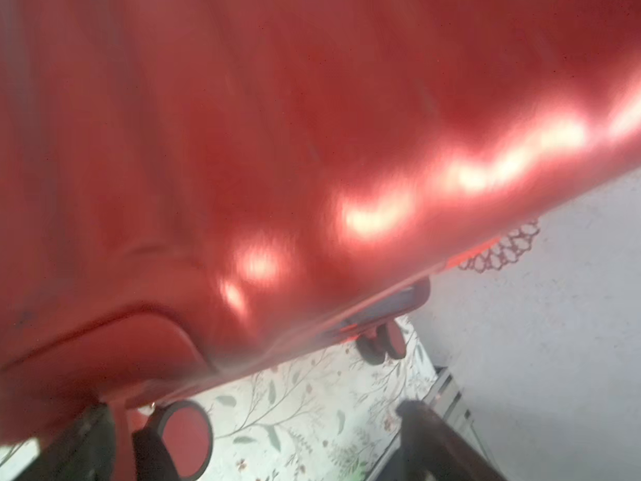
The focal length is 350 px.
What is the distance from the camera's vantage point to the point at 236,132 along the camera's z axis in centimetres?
9.0

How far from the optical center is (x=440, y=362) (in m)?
0.70

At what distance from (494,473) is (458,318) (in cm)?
63.5

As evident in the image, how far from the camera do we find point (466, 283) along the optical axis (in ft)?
2.12

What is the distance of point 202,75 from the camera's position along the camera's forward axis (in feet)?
0.30

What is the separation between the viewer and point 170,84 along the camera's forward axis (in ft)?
0.29

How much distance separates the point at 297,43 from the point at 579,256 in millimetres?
588

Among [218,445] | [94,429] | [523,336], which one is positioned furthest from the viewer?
[523,336]

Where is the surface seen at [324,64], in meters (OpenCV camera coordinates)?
(0.000, -0.044, 0.092)

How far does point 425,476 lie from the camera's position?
8.1cm

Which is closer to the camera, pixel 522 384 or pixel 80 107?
pixel 80 107

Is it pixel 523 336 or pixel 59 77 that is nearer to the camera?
pixel 59 77

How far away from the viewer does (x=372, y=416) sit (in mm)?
493

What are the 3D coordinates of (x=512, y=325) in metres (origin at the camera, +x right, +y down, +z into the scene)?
(0.298, 0.125, 0.620)

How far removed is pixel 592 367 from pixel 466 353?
0.16 meters

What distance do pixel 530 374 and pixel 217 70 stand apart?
0.68 meters

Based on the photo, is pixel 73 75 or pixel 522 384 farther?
pixel 522 384

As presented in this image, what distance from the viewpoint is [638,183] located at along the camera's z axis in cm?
50.5

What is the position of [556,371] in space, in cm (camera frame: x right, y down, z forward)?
(34.6, 18.2, 59.9)

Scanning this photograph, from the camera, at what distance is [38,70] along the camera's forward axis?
0.09m

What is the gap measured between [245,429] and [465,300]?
445 mm

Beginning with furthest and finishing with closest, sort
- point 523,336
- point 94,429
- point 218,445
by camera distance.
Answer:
point 523,336 > point 218,445 > point 94,429

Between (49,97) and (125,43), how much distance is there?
0.03m
